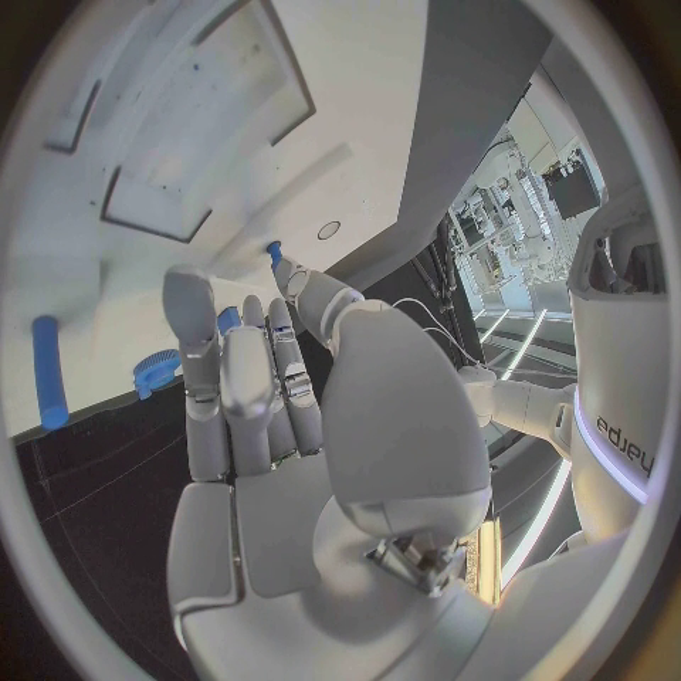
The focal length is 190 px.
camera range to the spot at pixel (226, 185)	2.6 in
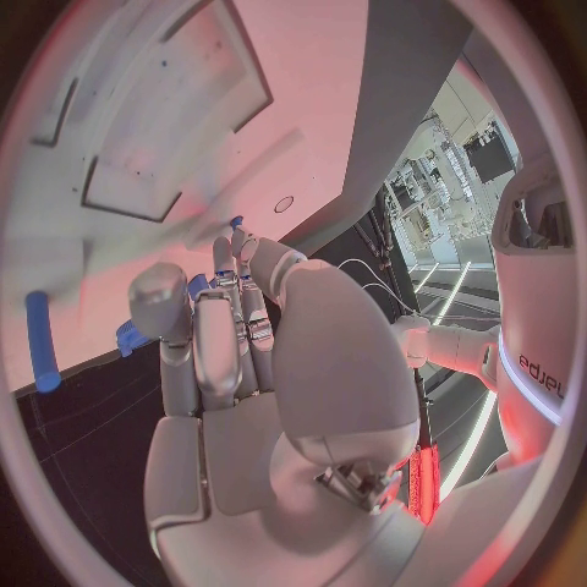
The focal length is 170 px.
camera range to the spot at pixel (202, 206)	3.7 in
